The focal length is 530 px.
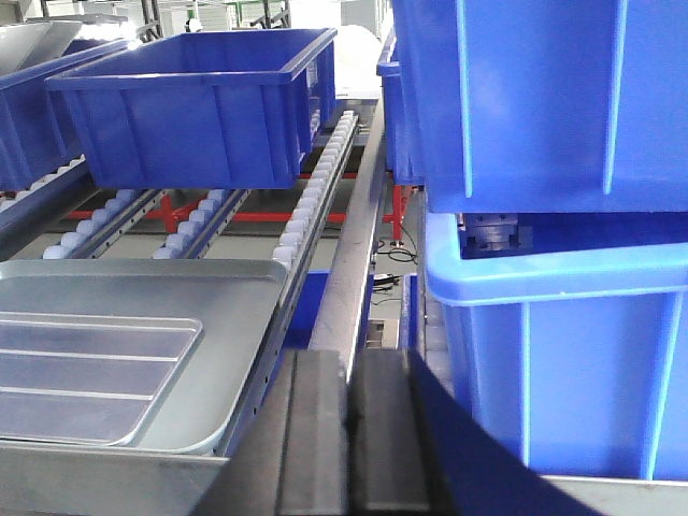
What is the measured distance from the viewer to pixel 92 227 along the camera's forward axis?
2.564ft

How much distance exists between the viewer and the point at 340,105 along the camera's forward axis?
46.08 inches

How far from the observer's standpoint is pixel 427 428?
0.268 ft

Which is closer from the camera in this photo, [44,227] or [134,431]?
[134,431]

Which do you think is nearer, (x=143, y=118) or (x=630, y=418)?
(x=630, y=418)

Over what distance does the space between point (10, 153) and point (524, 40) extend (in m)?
0.745

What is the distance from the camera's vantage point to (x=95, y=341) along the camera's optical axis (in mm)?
473

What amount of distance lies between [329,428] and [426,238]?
0.210 meters

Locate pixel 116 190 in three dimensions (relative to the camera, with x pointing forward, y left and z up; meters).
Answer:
(0.845, 0.361, 0.078)

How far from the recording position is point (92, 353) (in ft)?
1.498

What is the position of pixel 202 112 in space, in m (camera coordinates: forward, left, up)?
(0.730, 0.194, 0.176)

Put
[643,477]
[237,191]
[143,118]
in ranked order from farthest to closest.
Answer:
[237,191] > [143,118] > [643,477]

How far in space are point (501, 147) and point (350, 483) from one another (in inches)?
9.87

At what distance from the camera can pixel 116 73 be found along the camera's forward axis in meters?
0.874

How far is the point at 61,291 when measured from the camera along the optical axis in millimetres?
561

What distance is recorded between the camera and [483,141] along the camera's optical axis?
293 mm

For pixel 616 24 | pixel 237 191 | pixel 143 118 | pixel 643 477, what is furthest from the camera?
pixel 237 191

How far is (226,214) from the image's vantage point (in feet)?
2.970

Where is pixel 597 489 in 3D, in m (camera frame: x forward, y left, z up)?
(0.308, -0.147, -0.146)

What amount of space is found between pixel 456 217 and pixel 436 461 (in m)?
0.244

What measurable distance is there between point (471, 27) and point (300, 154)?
595 mm

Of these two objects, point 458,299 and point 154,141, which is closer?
point 458,299
